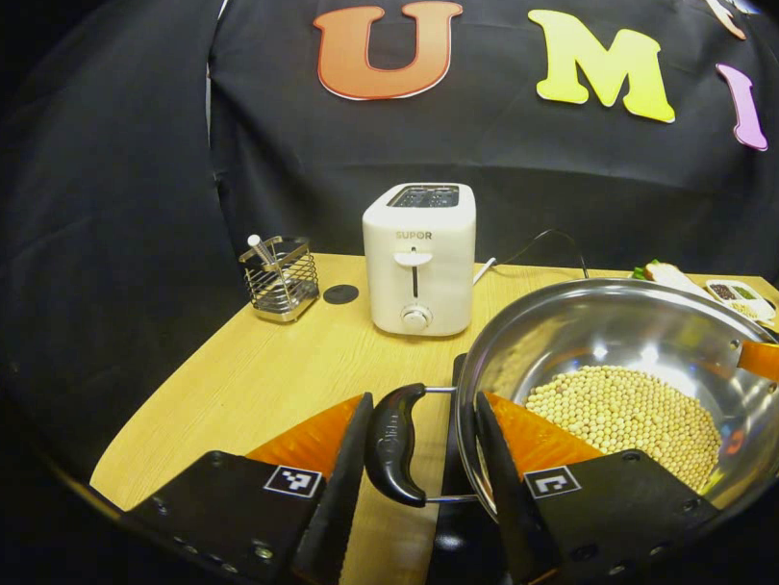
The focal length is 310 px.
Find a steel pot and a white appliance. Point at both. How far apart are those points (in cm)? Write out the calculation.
Steel pot: at (634, 323), depth ≈ 23.9 cm
White appliance: at (420, 217), depth ≈ 32.6 cm
Difference across the image ≈ 23.4 cm
Depth difference = 32.6 - 23.9 = 8.7 cm
Straight-line distance = √(difference across the image² + depth difference²) = √(23.4² + 8.7²) = 25.0 cm
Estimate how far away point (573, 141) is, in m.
0.570
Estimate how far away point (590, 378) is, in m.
0.217
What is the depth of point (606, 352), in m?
0.239
